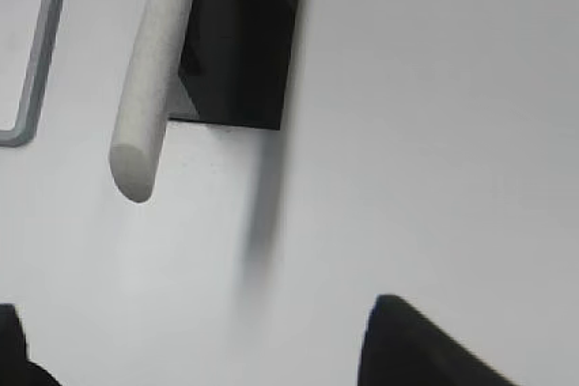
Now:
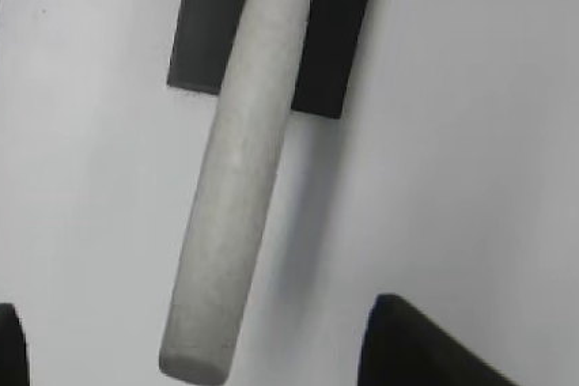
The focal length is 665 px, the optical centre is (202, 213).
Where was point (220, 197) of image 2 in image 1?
[142, 61]
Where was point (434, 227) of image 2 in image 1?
[360, 204]
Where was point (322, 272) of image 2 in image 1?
[278, 246]
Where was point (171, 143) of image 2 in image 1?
[161, 159]
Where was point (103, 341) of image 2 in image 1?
[109, 314]
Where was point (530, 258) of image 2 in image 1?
[440, 223]
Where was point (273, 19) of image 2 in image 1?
out of view
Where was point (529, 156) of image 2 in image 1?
[424, 146]
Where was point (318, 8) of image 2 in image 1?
[258, 60]
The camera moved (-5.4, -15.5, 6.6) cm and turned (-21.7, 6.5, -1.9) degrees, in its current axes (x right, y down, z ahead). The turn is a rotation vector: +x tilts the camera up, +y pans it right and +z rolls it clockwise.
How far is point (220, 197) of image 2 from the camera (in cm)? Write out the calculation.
Same point in image 1: (142, 61)
Lens distortion: small
With the camera's turn undone = (142, 61) rotated by (21.7, -6.5, 1.9) degrees = (56, -256)
Shift in y = -256 - 197 = -453 px
Pixels from centre = -256 - 213 = -469 px
Depth = (focal length * move down - pixels from centre * move ahead) / shift = (665 * (-15.5) - (-469) * 6.6) / (-453) = (-10307.5 - (-3095.4)) / (-453) = -7212.1 / (-453) = 15.9 cm
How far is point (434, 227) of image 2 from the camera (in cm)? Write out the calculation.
Same point in image 1: (360, 204)
Lens distortion: small
With the camera's turn undone = (360, 204) rotated by (21.7, -6.5, 1.9) degrees = (295, -55)
Shift in y = -55 - 227 = -282 px
Pixels from centre = -55 - 213 = -268 px
Depth = (focal length * move down - pixels from centre * move ahead) / shift = (665 * (-15.5) - (-268) * 6.6) / (-282) = (-10307.5 - (-1768.8)) / (-282) = -8538.7 / (-282) = 30.3 cm
